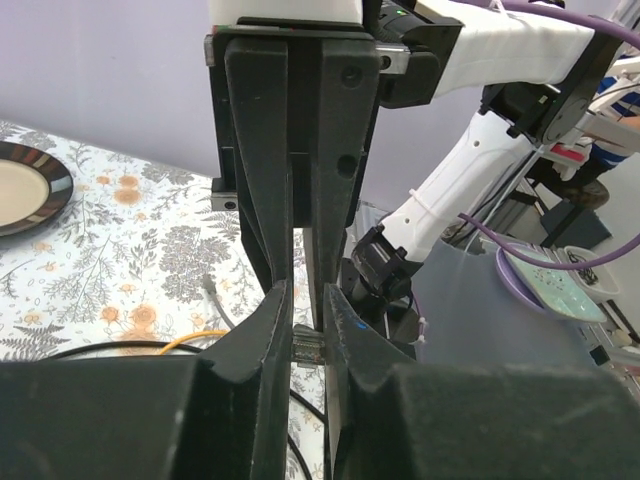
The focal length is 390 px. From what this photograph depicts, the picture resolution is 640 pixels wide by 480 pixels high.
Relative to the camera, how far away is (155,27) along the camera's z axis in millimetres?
616

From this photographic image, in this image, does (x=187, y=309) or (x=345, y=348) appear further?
(x=187, y=309)

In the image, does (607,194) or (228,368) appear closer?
(228,368)

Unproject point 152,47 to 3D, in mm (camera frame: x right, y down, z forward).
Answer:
(-261, -320, 635)

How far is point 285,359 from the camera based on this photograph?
0.316 feet

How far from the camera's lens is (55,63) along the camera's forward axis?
2.153 feet

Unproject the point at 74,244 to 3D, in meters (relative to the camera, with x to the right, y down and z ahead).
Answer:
(-0.329, 0.001, 0.538)

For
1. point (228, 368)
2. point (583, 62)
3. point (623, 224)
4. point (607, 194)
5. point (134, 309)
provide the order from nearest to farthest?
point (228, 368) < point (583, 62) < point (134, 309) < point (607, 194) < point (623, 224)

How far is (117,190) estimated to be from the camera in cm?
64.2

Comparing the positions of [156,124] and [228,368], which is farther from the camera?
[156,124]

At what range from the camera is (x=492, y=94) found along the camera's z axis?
430mm

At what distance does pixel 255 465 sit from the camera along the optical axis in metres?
0.065

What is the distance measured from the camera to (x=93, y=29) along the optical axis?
24.42 inches

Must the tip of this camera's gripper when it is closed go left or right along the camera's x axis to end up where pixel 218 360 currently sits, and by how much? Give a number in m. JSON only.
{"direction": "left", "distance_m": 0.017}

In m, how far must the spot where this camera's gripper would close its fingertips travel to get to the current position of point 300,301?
0.450

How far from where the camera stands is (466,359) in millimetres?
610

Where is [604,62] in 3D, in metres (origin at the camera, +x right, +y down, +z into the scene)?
(0.278, -0.172, 0.368)

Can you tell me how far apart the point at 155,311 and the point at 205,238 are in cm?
15.8

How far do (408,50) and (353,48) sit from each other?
0.103 feet

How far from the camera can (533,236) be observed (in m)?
2.107

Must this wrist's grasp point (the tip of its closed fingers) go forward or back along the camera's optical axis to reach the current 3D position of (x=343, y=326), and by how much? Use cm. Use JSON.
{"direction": "back", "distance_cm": 5.1}

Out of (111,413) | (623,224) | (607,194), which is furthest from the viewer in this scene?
(623,224)

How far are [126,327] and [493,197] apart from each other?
67.0 cm

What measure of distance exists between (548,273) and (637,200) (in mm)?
2068

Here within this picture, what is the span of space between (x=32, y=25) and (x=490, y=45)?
697 mm

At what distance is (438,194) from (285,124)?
363 mm

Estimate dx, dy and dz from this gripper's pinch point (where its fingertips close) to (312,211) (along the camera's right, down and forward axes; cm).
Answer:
(0.1, -3.1, 1.0)
